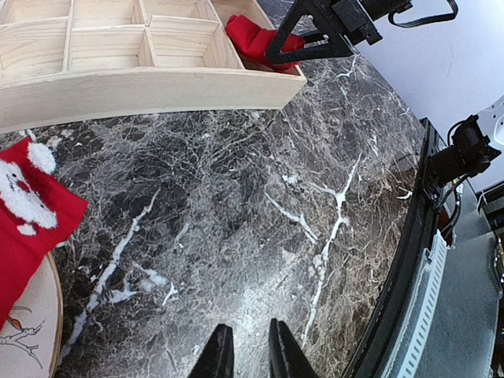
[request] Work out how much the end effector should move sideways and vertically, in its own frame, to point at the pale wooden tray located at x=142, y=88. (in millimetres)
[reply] 83 mm left and 79 mm up
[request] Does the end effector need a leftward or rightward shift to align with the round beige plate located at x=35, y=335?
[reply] left
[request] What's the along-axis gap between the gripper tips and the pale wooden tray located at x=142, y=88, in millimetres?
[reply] 148 mm
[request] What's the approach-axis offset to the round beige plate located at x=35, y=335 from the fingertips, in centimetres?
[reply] 0.7 cm
